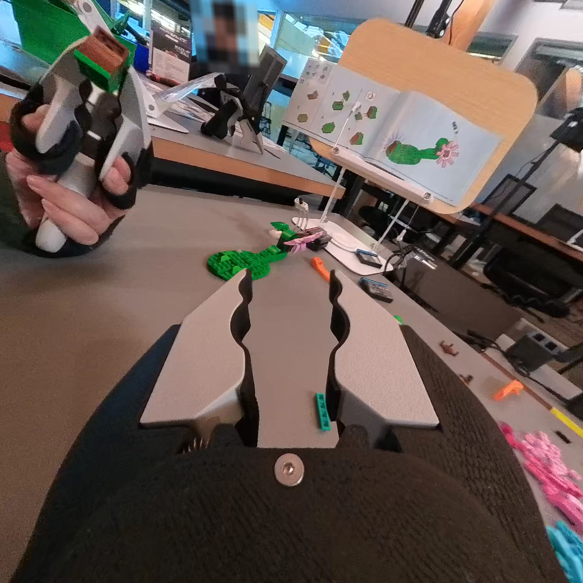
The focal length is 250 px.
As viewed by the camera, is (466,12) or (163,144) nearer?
(163,144)

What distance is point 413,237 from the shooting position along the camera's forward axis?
227.3 cm

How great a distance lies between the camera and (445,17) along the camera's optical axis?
0.560 m

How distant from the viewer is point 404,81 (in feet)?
1.492

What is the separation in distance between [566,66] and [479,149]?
14.623 feet

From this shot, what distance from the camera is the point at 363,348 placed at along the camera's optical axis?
0.272ft

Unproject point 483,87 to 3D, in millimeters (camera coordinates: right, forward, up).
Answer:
(323, 429, 341)

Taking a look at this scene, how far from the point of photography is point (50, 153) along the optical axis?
0.184 metres

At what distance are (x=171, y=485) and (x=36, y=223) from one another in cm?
28.2

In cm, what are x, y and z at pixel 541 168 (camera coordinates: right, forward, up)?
(284.9, 289.8, 139.1)

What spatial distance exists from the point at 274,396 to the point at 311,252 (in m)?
0.322

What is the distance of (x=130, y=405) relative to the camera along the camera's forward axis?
0.216 ft

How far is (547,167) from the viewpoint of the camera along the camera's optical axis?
288.6 centimetres

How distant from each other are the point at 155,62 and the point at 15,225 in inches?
55.28

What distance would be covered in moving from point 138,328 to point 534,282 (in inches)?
100.04

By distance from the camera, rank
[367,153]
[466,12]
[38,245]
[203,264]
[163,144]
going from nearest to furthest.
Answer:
1. [38,245]
2. [203,264]
3. [163,144]
4. [367,153]
5. [466,12]

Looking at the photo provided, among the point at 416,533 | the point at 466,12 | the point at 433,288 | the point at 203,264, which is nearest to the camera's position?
the point at 416,533

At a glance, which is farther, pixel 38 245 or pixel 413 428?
pixel 38 245

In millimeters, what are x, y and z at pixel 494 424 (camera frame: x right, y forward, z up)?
(49, 61, -33)

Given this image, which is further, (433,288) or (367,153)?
(433,288)

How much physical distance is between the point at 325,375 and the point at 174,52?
1.590 metres

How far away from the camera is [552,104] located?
322.5cm

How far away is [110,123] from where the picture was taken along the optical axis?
0.208 metres
